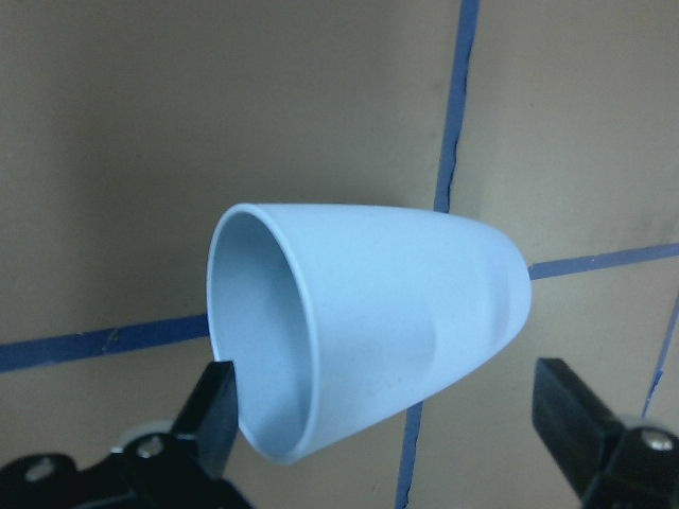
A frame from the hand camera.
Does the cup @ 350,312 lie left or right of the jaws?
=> left
